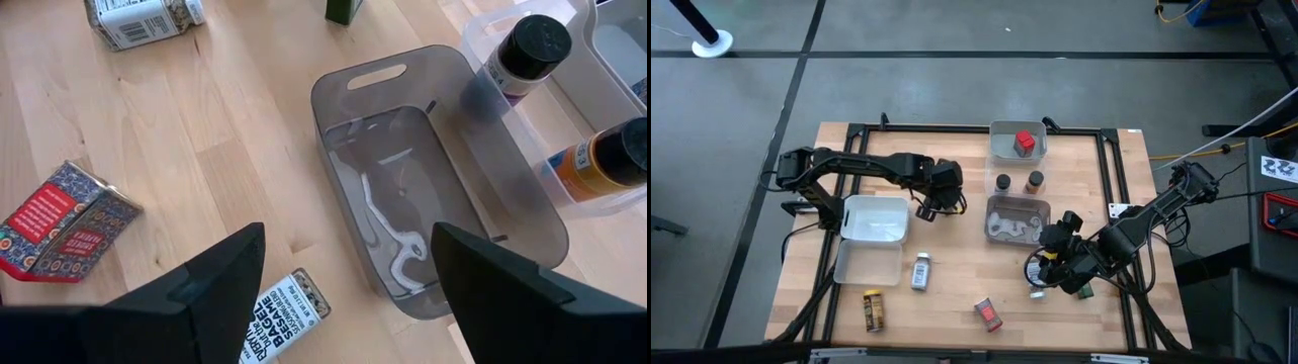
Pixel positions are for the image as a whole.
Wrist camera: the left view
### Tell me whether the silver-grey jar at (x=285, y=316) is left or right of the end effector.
left

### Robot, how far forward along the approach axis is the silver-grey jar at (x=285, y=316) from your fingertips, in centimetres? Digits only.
9.6

